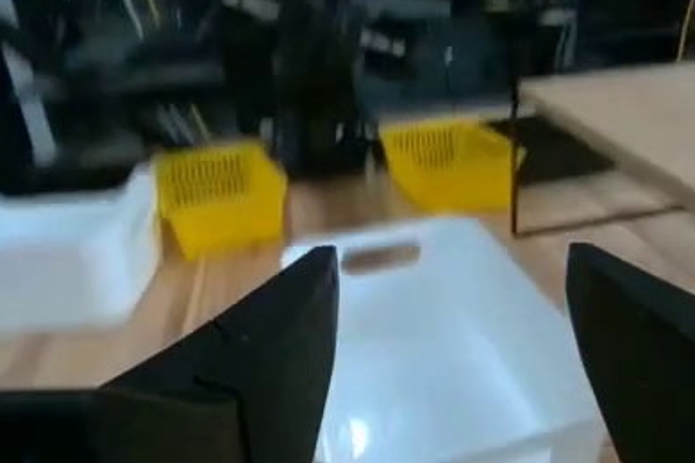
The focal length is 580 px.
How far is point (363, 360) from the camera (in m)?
0.392
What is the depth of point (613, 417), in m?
0.087
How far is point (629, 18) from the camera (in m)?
2.562
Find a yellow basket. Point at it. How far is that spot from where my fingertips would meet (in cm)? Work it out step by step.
Where the fingertips would meet: at (467, 270), depth: about 10.9 cm
Yellow basket: at (220, 183), depth: about 65.2 cm
Forward = object depth - fingertip depth = 65.2 - 10.9 = 54.3 cm
Right of the fingertips: about -22.5 cm
Down from the fingertips: about -0.6 cm
Total distance = sqrt(forward^2 + right^2 + down^2) = sqrt(54.3^2 + (-22.5)^2 + (-0.6)^2) = 58.8 cm
